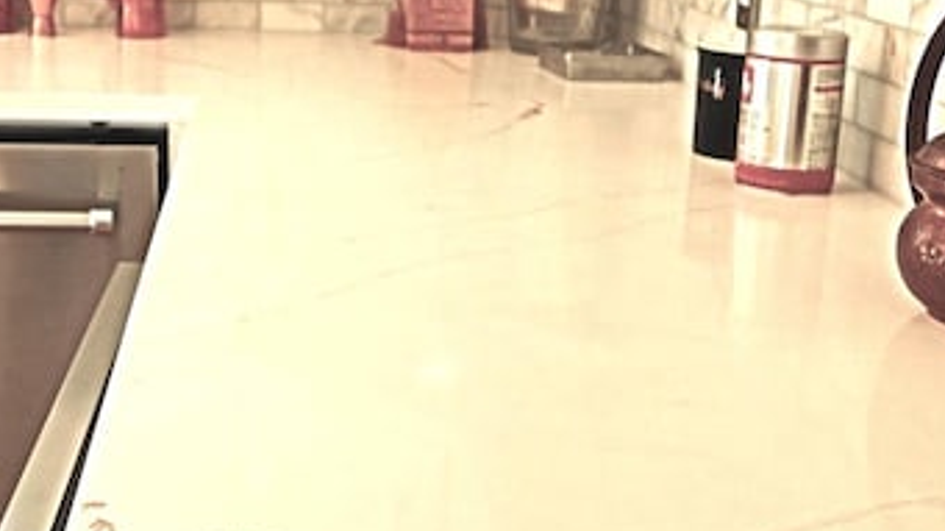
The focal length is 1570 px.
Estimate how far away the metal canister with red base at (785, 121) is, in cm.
160.4
